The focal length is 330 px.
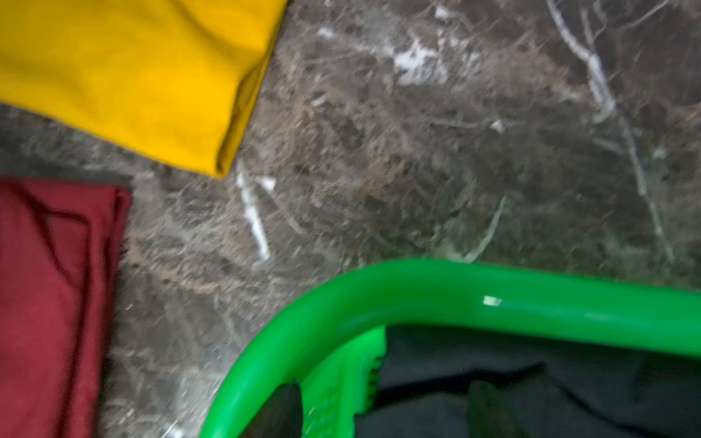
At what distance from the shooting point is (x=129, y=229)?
0.204 m

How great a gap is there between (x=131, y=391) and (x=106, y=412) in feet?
0.051

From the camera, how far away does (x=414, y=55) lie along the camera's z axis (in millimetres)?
195

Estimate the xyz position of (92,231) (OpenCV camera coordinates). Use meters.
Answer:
(-0.138, 0.006, 0.190)

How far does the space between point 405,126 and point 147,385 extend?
0.204 m

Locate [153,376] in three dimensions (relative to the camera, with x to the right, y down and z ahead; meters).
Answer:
(-0.111, 0.084, 0.200)

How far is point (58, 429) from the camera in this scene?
0.184 meters

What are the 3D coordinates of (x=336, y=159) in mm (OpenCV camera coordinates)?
(-7, -33, 197)

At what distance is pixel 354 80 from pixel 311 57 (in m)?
0.030

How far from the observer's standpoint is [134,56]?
0.179m

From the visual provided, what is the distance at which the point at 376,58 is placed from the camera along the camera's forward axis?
0.648ft

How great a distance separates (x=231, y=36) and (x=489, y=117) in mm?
153

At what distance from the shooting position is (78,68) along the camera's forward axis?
0.182 metres

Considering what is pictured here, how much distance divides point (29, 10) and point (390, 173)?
208mm

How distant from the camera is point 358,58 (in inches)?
7.82

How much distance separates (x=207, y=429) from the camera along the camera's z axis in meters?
0.093

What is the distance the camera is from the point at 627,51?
185mm

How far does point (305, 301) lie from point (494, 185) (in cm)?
13.7
